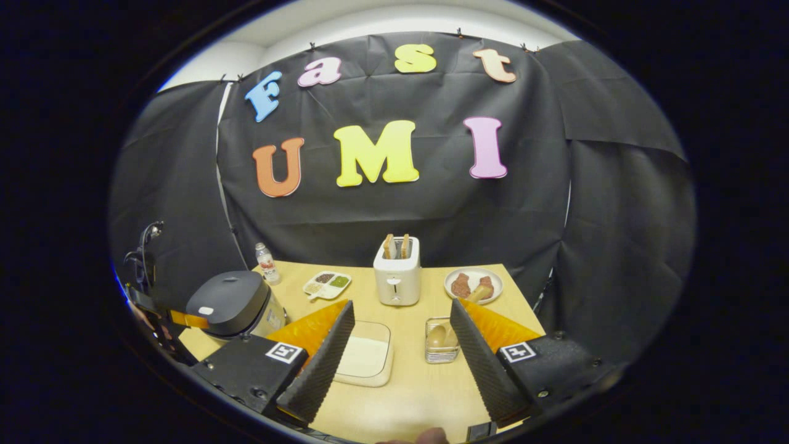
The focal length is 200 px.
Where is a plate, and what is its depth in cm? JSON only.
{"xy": [475, 272], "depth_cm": 67.6}
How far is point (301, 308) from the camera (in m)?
0.564
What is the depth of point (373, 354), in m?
0.369
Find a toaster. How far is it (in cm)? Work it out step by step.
Position in the image: (398, 272)
Edges: (375, 271), (420, 271)
Size in pixels = 420 - 375 = 45 px
Physical size ≈ 12.8 cm
Depth = focal length · physical size / size in pixels = 200 · 12.8 / 45 = 56.9 cm
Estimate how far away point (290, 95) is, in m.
0.692
